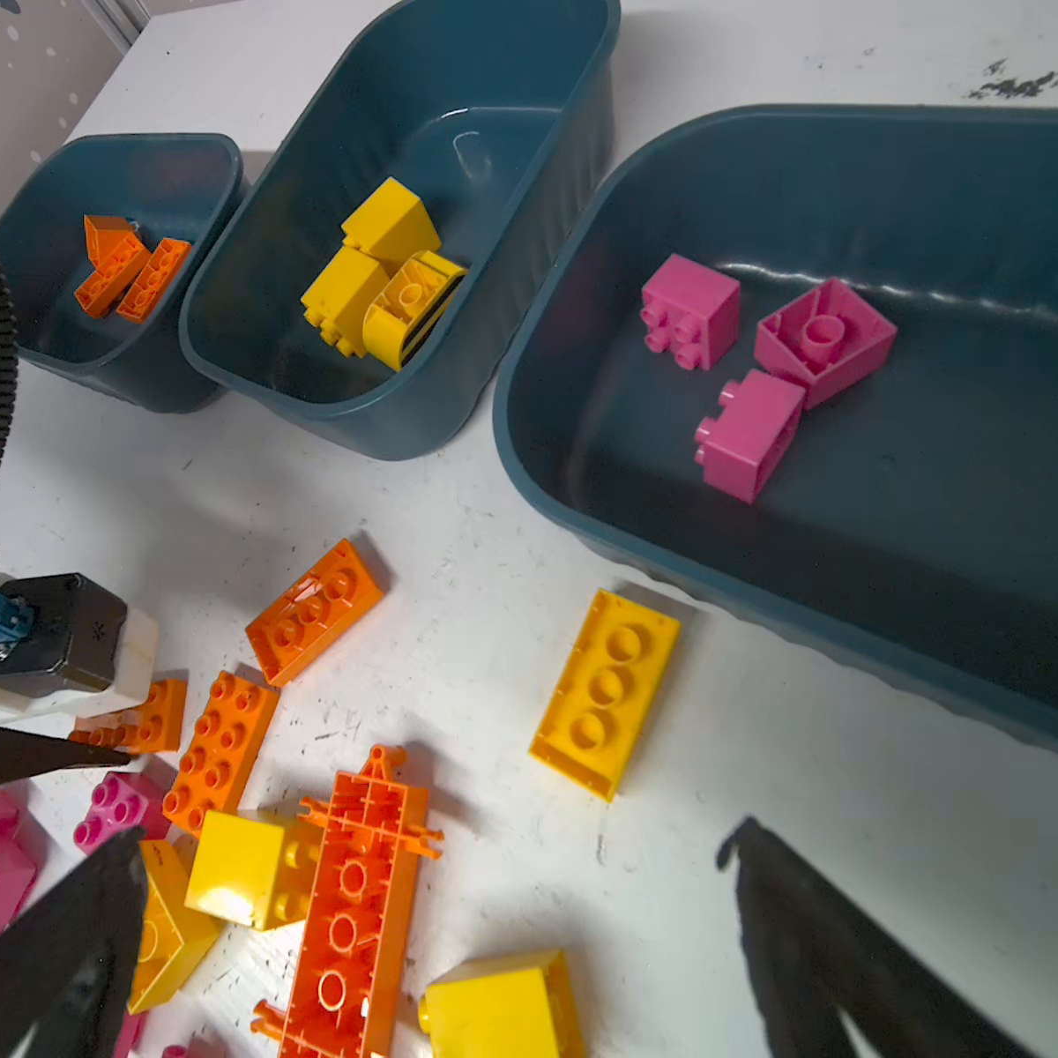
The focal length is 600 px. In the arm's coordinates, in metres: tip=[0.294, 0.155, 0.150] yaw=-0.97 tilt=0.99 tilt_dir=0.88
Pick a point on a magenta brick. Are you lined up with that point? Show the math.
Magenta brick: at (824, 343)
Spot straight below the gripper: (589, 846)
Gap right in the picture ≈ 0.108 m
Gap up in the picture ≈ 0.153 m
Picture right, in the arm's axes = (cos(yaw), sin(yaw)) = (cos(-0.97), sin(-0.97)) = (0.565, -0.825)
Picture up, in the arm's axes = (-sin(yaw), cos(yaw)) = (0.825, 0.565)
Move = gap right × picture right + gap up × picture up = 0.108 × (0.565, -0.825) + 0.153 × (0.825, 0.565) = (0.187, -0.003) m
New position = tip + move = (0.294, 0.155) + (0.187, -0.003) = (0.481, 0.152) m
Length of the move = √(0.187² + (-0.003)²) = 0.187 m
Lined up (within 0.02 m)? 0.187 ≥ 0.02, so no
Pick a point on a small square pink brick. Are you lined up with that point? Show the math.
Small square pink brick: at (741, 438)
Spot straight below the gripper: (589, 846)
Gap right in the picture ≈ 0.073 m
Gap up in the picture ≈ 0.117 m
Picture right, in the arm's axes = (cos(yaw), sin(yaw)) = (cos(-0.97), sin(-0.97)) = (0.565, -0.825)
Picture up, in the arm's axes = (-sin(yaw), cos(yaw)) = (0.825, 0.565)
Move = gap right × picture right + gap up × picture up = 0.073 × (0.565, -0.825) + 0.117 × (0.825, 0.565) = (0.138, 0.006) m
New position = tip + move = (0.294, 0.155) + (0.138, 0.006) = (0.432, 0.161) m
Length of the move = √(0.138² + 0.006²) = 0.138 m
Lined up (within 0.02 m)? 0.138 ≥ 0.02, so no
